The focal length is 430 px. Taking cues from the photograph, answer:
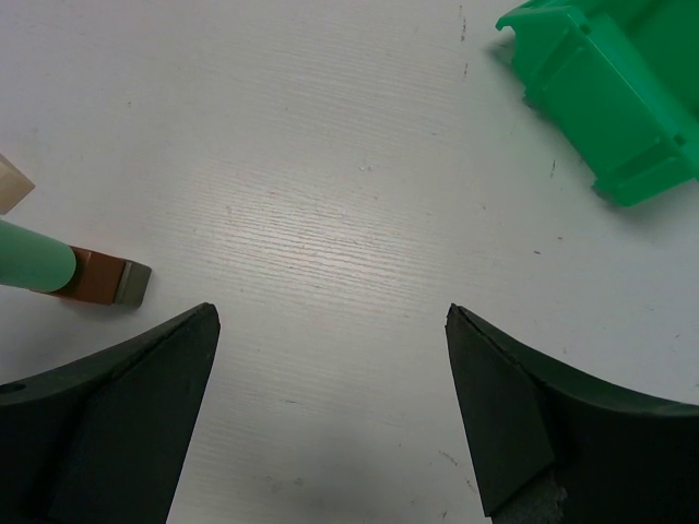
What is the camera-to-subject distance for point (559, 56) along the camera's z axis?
28.2 cm

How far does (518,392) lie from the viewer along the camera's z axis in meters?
0.088

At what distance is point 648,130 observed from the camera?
0.267 m

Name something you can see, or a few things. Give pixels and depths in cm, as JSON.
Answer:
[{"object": "green cylinder", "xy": [33, 268], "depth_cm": 20.6}, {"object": "brown block", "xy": [98, 275], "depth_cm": 25.4}, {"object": "grey block", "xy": [133, 284], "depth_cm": 28.0}]

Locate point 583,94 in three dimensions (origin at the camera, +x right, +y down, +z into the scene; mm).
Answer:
(160, -119, 290)

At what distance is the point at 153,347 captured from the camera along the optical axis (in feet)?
0.337

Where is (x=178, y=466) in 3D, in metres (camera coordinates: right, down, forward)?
(-0.048, 0.055, 0.119)

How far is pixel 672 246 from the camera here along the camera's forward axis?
0.323 metres

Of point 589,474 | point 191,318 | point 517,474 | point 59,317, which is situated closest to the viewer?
point 589,474

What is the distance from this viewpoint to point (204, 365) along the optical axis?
138 mm

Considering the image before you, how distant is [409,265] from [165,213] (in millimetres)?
180

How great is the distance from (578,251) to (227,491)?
30.1cm

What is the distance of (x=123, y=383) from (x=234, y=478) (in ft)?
0.744

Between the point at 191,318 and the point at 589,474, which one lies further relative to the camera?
the point at 191,318

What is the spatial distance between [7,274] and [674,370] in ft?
1.364

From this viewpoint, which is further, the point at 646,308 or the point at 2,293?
the point at 646,308

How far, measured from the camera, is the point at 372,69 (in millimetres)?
335

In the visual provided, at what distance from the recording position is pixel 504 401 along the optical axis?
0.317 ft
